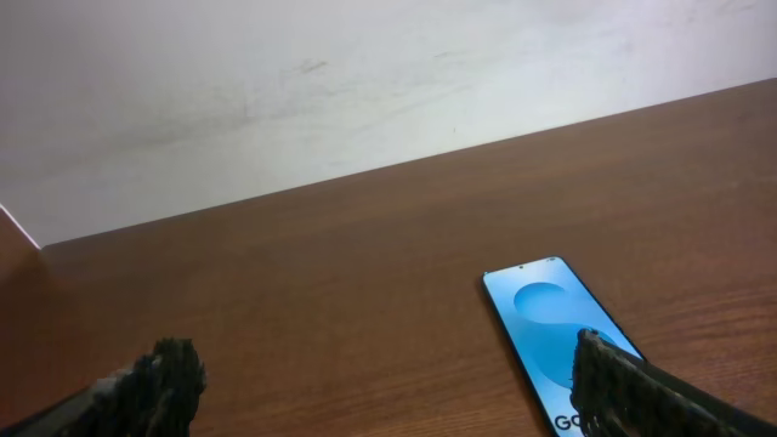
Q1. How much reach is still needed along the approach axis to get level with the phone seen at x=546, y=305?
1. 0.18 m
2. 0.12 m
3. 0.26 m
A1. 1. 0.18 m

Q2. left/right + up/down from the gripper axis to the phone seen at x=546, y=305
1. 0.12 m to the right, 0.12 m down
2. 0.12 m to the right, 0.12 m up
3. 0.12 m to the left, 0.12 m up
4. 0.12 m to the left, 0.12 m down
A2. 1. 0.12 m to the right, 0.12 m down

